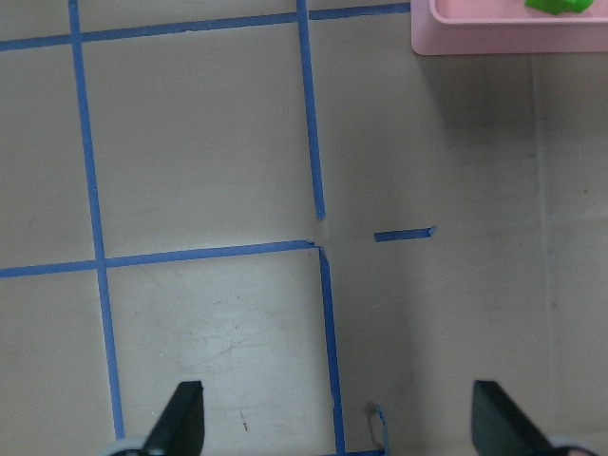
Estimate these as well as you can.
1. Determine if the end effector, advanced 20 centimetres along its pointing direction, would still be short of the box at (x=495, y=38).
Yes.
2. Can you see if the box at (x=495, y=38) is left of the fingertips?
No.
3. I want to point straight at the box at (x=495, y=38). In my camera view, up or down?
Aiming the end effector at the box at (x=495, y=38) requires, in the camera image, a move up.
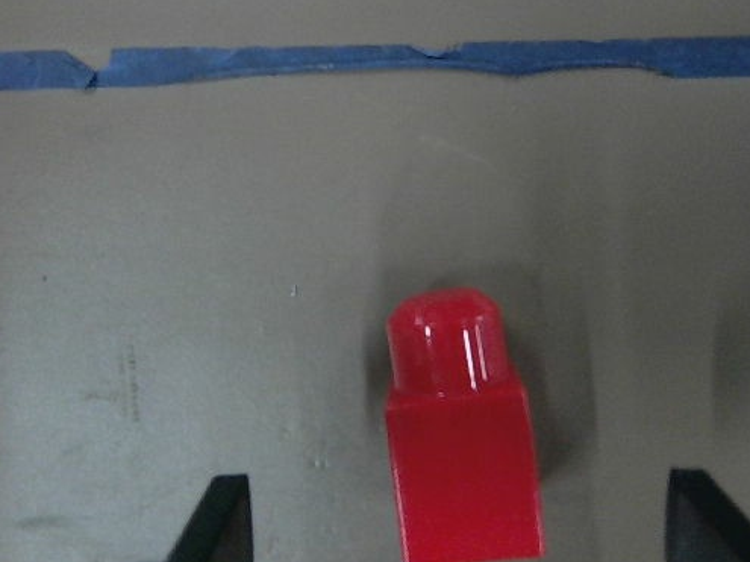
4. I want to point straight at the red brick at (x=459, y=456). In my camera view, up or down?
Aiming the end effector at the red brick at (x=459, y=456) requires, in the camera image, a move up.
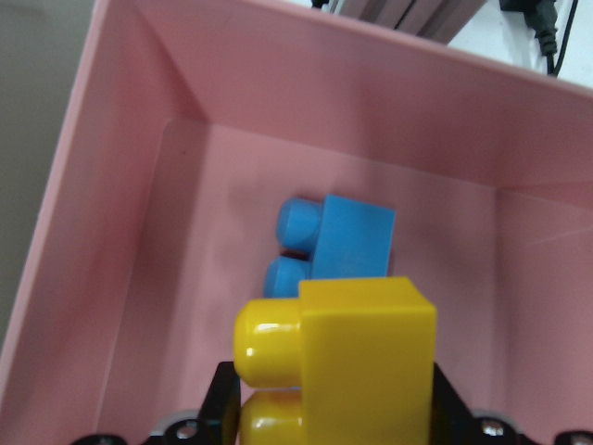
5. I want to point straight at the yellow block at (x=337, y=357). In my camera view, up or down?
Aiming the end effector at the yellow block at (x=337, y=357) requires, in the camera image, a move up.
